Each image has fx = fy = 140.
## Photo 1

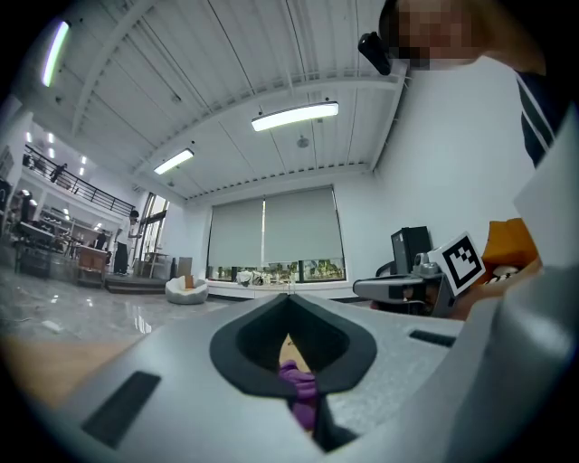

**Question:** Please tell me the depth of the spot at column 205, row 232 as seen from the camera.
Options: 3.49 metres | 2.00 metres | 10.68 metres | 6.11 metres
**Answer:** 3.49 metres

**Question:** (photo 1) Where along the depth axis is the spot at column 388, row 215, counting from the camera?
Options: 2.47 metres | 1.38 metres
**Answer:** 2.47 metres

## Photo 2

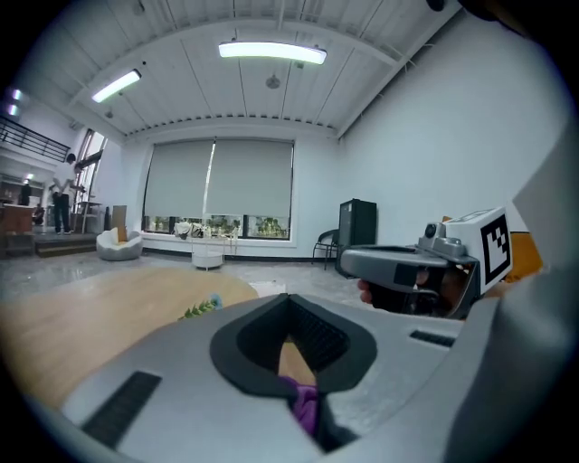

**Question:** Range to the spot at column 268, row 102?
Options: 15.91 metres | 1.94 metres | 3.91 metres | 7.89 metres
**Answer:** 1.94 metres

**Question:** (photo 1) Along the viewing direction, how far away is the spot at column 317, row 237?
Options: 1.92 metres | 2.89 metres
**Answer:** 2.89 metres

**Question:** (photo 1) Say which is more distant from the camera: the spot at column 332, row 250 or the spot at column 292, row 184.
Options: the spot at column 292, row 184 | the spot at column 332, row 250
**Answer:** the spot at column 292, row 184

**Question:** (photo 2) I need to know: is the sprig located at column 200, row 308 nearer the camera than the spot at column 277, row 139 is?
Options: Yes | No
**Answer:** Yes

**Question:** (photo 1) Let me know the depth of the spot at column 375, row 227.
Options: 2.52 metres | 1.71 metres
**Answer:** 2.52 metres

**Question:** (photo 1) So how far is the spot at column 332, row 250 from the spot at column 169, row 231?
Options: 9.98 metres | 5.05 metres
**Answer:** 5.05 metres

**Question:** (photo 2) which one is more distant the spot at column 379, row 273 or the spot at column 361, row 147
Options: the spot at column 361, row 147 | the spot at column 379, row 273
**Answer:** the spot at column 361, row 147

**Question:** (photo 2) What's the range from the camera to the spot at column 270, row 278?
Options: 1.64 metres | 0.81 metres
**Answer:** 1.64 metres

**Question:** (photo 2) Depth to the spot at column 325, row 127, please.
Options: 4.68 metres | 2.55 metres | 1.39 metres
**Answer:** 2.55 metres

